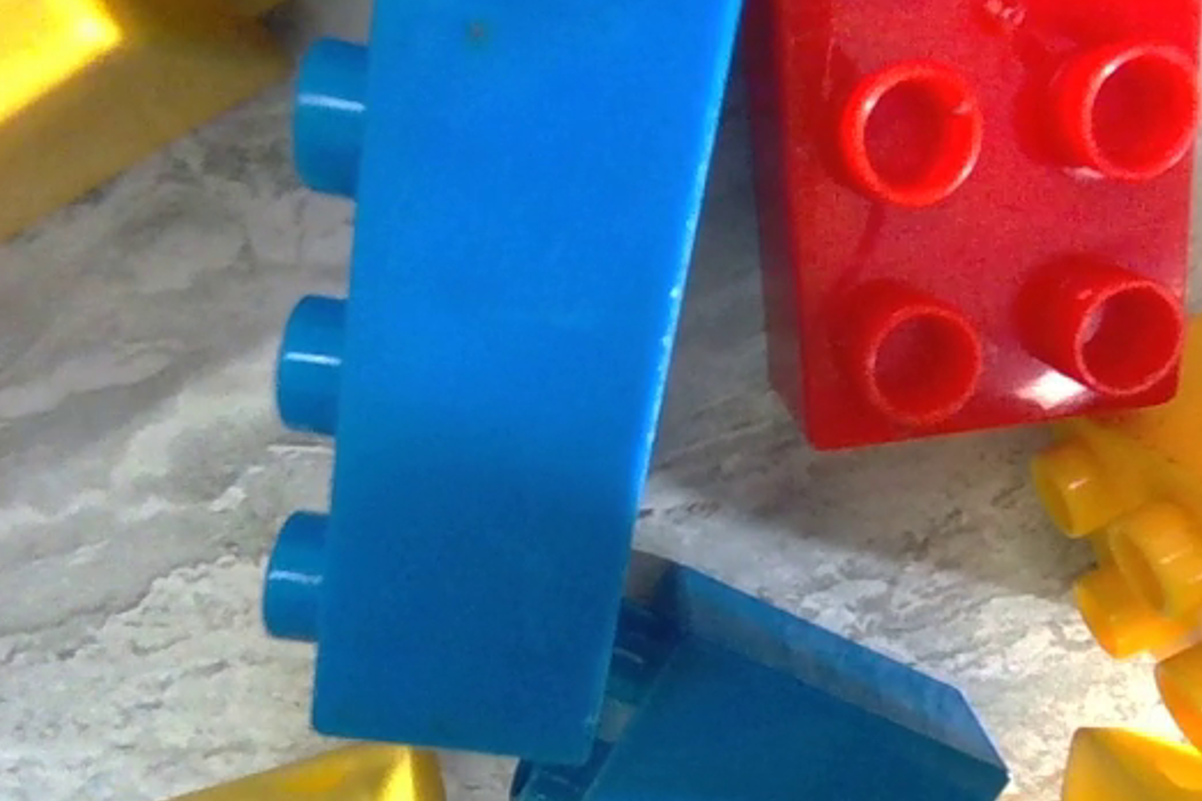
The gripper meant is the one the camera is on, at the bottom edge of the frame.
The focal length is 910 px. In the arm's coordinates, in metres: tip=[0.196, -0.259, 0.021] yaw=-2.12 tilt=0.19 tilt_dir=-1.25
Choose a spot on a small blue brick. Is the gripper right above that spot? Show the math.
Small blue brick: at (756, 799)
Spot straight below the gripper: (747, 783)
Offset right in the picture ≈ 0.000 m
Offset up in the picture ≈ 0.005 m
Picture right, in the arm's axes = (cos(yaw), sin(yaw)) = (cos(-2.12), sin(-2.12)) = (-0.522, -0.853)
Picture up, in the arm's axes = (-sin(yaw), cos(yaw)) = (0.853, -0.522)
Move = offset right × picture right + offset up × picture up = 0.000 × (-0.522, -0.853) + 0.005 × (0.853, -0.522) = (0.004, -0.003) m
Goal = tip + move = (0.196, -0.259) + (0.004, -0.003) = (0.200, -0.262) m
Distance to move = √(0.004² + (-0.003)²) = 0.005 m
Lined up (within 0.02 m)? 0.005 < 0.02, so yes
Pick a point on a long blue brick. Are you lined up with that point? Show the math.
Long blue brick: at (528, 304)
Spot straight below the gripper: (747, 783)
Offset right in the picture ≈ -0.015 m
Offset up in the picture ≈ 0.053 m
Picture right, in the arm's axes = (cos(yaw), sin(yaw)) = (cos(-2.12), sin(-2.12)) = (-0.522, -0.853)
Picture up, in the arm's axes = (-sin(yaw), cos(yaw)) = (0.853, -0.522)
Move = offset right × picture right + offset up × picture up = -0.015 × (-0.522, -0.853) + 0.053 × (0.853, -0.522) = (0.053, -0.015) m
Goal = tip + move = (0.196, -0.259) + (0.053, -0.015) = (0.249, -0.274) m
Distance to move = √(0.053² + (-0.015)²) = 0.055 m
Lined up (within 0.02 m)? 0.055 ≥ 0.02, so no
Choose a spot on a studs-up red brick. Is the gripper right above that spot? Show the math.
Studs-up red brick: at (979, 146)
Spot straight below the gripper: (747, 783)
Offset right in the picture ≈ 0.016 m
Offset up in the picture ≈ 0.062 m
Picture right, in the arm's axes = (cos(yaw), sin(yaw)) = (cos(-2.12), sin(-2.12)) = (-0.522, -0.853)
Picture up, in the arm's axes = (-sin(yaw), cos(yaw)) = (0.853, -0.522)
Move = offset right × picture right + offset up × picture up = 0.016 × (-0.522, -0.853) + 0.062 × (0.853, -0.522) = (0.045, -0.046) m
Goal = tip + move = (0.196, -0.259) + (0.045, -0.046) = (0.241, -0.305) m
Distance to move = √(0.045² + (-0.046)²) = 0.064 m
Lined up (within 0.02 m)? 0.064 ≥ 0.02, so no
